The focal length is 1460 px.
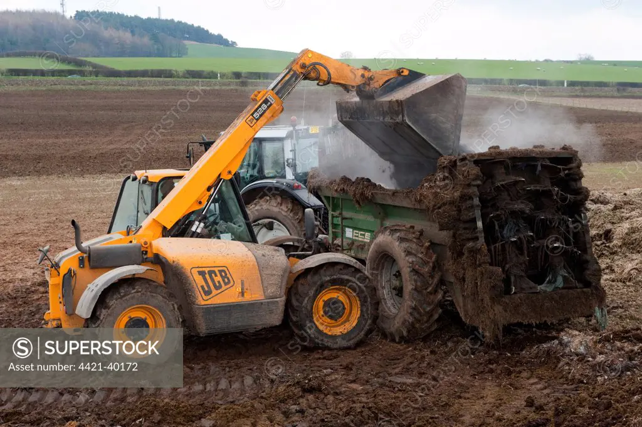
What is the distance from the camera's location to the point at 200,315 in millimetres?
12836

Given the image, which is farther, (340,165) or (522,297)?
(340,165)

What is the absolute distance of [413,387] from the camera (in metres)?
12.2

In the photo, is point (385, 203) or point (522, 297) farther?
point (385, 203)

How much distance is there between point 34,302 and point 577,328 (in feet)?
23.2

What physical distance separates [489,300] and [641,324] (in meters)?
2.62

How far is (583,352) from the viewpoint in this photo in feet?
42.8

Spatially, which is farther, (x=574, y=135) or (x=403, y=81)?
(x=574, y=135)

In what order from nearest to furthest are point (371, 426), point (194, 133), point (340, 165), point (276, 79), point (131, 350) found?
1. point (371, 426)
2. point (131, 350)
3. point (276, 79)
4. point (340, 165)
5. point (194, 133)

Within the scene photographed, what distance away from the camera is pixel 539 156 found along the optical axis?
1412 cm

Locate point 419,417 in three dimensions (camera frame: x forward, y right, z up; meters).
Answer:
(10.89, 0.74, -1.52)

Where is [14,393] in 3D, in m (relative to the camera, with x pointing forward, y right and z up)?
(11.89, -2.49, -1.46)

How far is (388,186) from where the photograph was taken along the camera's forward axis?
18484 mm

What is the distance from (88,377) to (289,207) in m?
8.19

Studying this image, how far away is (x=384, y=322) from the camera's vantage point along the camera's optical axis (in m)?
15.4

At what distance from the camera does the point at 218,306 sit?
12914 mm

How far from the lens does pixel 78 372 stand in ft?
40.9

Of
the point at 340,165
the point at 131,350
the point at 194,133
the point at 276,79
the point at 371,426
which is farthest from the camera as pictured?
the point at 194,133

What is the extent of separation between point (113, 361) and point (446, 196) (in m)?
3.41

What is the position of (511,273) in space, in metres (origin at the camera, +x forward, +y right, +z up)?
(13.52, 1.77, -0.56)

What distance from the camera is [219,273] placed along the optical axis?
1305 centimetres

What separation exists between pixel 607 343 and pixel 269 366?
3140mm

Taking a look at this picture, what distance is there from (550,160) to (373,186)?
8.94 feet
